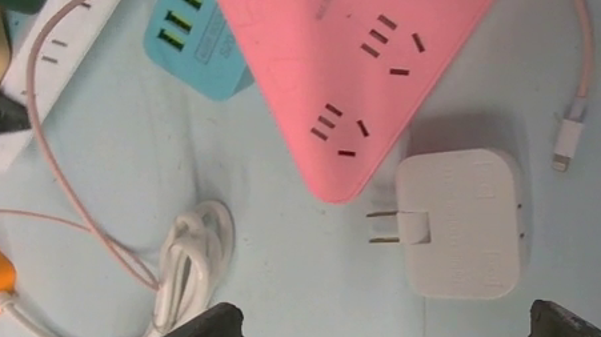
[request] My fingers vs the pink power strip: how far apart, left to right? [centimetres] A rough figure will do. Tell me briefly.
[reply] Probably 1 centimeter left.
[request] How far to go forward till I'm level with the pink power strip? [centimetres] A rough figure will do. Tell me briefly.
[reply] 13 centimeters along the approach axis.
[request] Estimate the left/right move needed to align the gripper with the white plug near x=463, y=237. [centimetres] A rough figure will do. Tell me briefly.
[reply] Maybe 3 centimeters right.
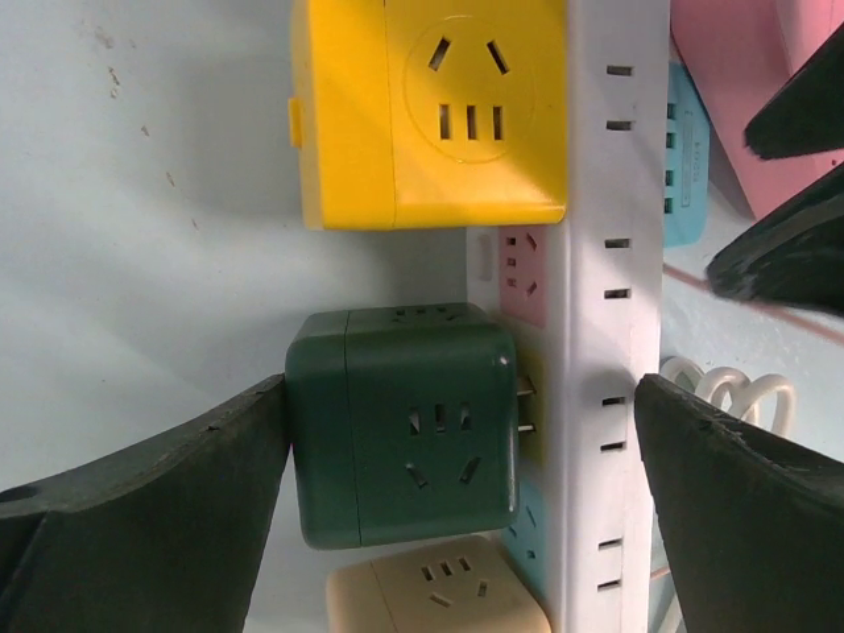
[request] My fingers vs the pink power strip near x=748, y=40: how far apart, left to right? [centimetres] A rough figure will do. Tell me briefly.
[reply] Probably 9 centimeters right.
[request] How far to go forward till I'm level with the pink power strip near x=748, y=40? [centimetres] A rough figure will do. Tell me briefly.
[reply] 10 centimeters along the approach axis.
